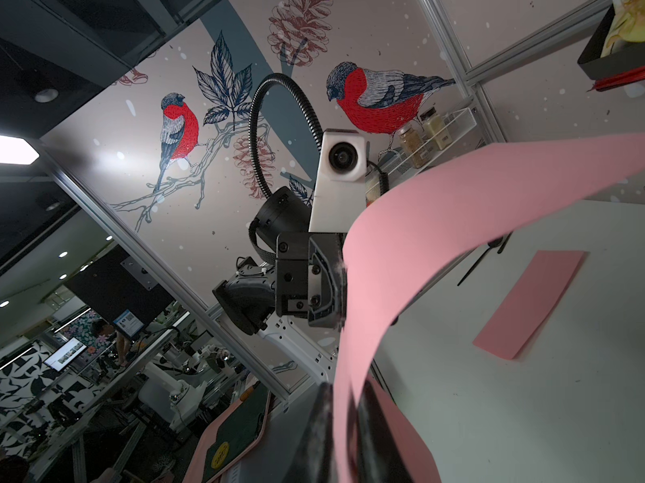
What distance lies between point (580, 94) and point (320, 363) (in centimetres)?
80.7

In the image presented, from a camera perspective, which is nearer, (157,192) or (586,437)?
(586,437)

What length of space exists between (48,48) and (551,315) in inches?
140.39

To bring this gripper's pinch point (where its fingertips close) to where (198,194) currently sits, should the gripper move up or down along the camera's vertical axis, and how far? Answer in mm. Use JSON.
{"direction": "up", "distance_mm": 172}

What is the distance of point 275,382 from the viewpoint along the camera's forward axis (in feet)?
2.908

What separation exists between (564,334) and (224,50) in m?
0.969

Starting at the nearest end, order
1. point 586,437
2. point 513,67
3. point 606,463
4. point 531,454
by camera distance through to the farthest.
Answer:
point 606,463 < point 586,437 < point 531,454 < point 513,67

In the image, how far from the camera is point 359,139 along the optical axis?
7.49 inches

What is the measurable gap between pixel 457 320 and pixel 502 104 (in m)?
0.605

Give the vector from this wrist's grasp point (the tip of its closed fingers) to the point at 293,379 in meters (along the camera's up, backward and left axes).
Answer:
(-0.373, -0.811, 0.098)

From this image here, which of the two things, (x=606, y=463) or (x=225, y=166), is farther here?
(x=225, y=166)

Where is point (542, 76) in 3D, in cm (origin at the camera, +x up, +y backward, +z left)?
(37.8, -62.3, -53.9)

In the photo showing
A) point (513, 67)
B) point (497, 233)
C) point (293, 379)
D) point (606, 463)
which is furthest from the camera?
point (293, 379)

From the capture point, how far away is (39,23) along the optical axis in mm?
2116

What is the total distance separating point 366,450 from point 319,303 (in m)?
0.130

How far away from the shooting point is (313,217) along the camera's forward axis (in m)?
0.224

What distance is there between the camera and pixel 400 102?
798 millimetres

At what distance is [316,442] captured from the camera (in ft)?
0.241

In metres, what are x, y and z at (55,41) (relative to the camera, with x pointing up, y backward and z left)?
(1.491, -2.303, 2.122)

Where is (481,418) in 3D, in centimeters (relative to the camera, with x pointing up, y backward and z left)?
(-29.9, -47.4, -28.8)

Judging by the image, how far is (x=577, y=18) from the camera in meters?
0.470

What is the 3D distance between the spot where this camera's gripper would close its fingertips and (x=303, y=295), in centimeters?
12.6

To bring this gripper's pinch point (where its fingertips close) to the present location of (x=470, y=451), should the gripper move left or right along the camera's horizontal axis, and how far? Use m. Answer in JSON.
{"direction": "right", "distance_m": 0.246}

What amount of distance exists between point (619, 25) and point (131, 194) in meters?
1.015

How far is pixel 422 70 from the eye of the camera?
78.5 cm

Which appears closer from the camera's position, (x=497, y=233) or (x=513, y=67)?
(x=497, y=233)

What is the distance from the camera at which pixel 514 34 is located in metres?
0.610
